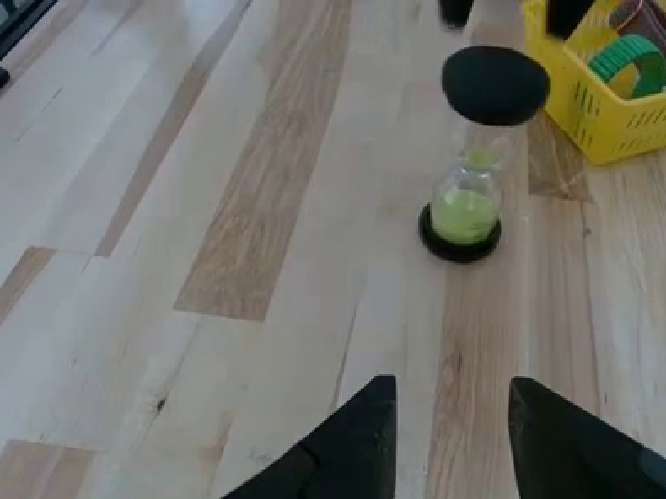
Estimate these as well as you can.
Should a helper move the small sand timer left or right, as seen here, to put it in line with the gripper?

left

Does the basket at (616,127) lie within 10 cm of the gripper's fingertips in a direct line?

no

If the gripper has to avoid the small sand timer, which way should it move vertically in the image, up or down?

down

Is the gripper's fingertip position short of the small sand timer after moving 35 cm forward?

no

